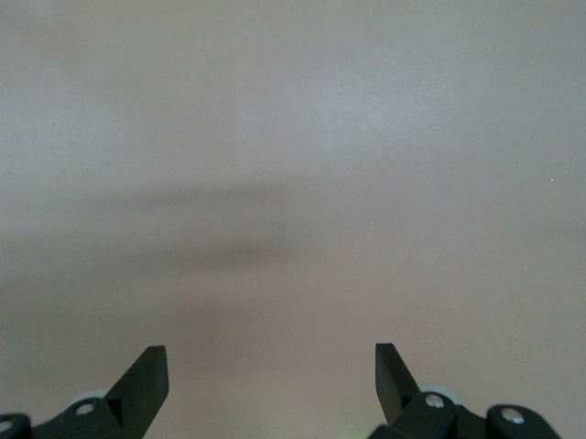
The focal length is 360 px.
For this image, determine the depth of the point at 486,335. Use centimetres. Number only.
62.2

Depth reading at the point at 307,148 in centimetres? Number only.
56.1

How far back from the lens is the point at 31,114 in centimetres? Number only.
56.0

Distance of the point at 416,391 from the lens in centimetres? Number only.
11.3

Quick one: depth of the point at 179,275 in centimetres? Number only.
61.3

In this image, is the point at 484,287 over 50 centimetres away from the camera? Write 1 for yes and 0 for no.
1

